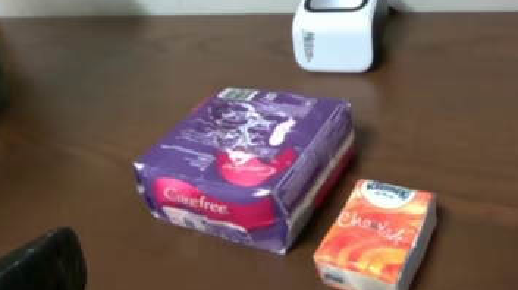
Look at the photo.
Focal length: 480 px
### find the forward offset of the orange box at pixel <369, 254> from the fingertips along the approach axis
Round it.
~0.14 meters

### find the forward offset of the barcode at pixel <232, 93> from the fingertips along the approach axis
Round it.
~0.29 meters

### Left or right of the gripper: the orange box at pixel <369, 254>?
Right

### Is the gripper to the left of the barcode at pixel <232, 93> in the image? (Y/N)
N

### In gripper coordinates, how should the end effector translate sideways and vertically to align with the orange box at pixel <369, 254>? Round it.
0.03 meters to the right; 0.13 meters down

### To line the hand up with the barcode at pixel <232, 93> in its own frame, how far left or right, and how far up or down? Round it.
0.07 meters to the left; 0.10 meters down

